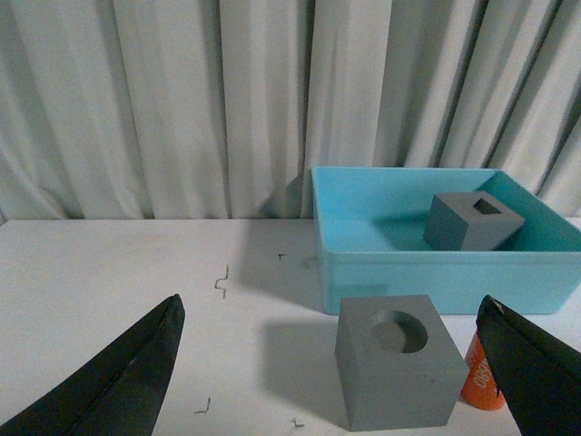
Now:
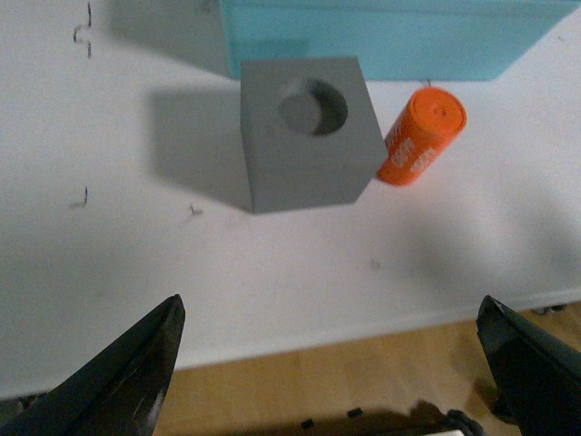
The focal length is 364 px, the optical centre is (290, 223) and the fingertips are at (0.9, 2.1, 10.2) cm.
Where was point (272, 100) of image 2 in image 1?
[366, 325]
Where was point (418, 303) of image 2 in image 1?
out of view
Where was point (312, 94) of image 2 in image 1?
[396, 322]
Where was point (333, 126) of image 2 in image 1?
[417, 346]
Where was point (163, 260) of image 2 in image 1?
out of view
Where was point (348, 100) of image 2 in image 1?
[426, 326]
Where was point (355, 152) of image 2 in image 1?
[440, 367]
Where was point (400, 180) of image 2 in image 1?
[487, 402]
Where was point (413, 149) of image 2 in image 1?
[491, 369]
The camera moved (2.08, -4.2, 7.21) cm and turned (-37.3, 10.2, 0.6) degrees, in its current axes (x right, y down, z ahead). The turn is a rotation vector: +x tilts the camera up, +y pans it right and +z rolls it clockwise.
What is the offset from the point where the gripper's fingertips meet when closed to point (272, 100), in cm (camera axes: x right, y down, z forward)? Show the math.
Same point in image 1: (366, 325)
Lens distortion: small
With the camera's turn undone = (366, 325) rotated by (37.3, -10.2, -0.6) degrees = (299, 78)
Parallax in x = 299 - 272 = 27 px
Pixels from centre = 299 - 290 = 9 px
Depth = (focal length * move right - pixels from centre * move ahead) / parallax = (364 * 2.08 - 9 * 7.21) / 27 = (757.12 - 64.89) / 27 = 692.23 / 27 = 25.6 cm
Right of the camera = (x - centre x) * depth / focal length = (272 - 290) * 25.6 / 364 = -1.3 cm
Down from the camera = (y - centre y) * depth / focal length = (100 - 223) * 25.6 / 364 = -8.7 cm
From the fingertips = (right, down, depth) - fingertips = (-1.3, -8.7, 25.6) - (0.9, 2.1, 10.2) = (-2.2, -10.8, 15.4) cm
Between the fingers? no
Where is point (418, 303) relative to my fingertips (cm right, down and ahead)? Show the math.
Same point in image 1: out of view, so can't triangulate
Estimated depth ~ 29.0 cm
Right of the camera ~ 10.3 cm
Down from the camera ~ 6.5 cm
From the fingertips = (right, down, depth) - fingertips = (10.3, 6.5, 29.0) - (0.9, 2.1, 10.2) = (9.4, 4.4, 18.8) cm
Between the fingers? no
